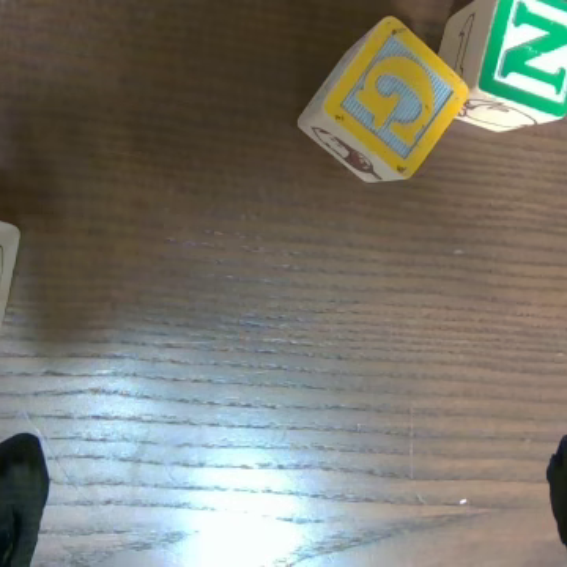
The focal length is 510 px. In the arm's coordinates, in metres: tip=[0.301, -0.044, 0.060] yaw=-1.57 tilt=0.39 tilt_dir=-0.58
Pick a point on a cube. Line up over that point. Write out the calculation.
Cube: at (381, 109)
Going straight down, the gripper lands at: (240, 359)
Offset right in the picture ≈ 0.032 m
Offset up in the picture ≈ 0.073 m
Picture right, in the arm's axes = (cos(yaw), sin(yaw)) = (cos(-1.57), sin(-1.57)) = (0.001, -1.000)
Picture up, in the arm's axes = (-sin(yaw), cos(yaw)) = (1.000, 0.001)
Move = offset right × picture right + offset up × picture up = 0.032 × (0.001, -1.000) + 0.073 × (1.000, 0.001) = (0.073, -0.032) m
Goal = tip + move = (0.301, -0.044) + (0.073, -0.032) = (0.374, -0.076) m
Distance to move = √(0.073² + (-0.032)²) = 0.080 m
Lined up before moving (within 0.02 m)? 0.080 ≥ 0.02, so no
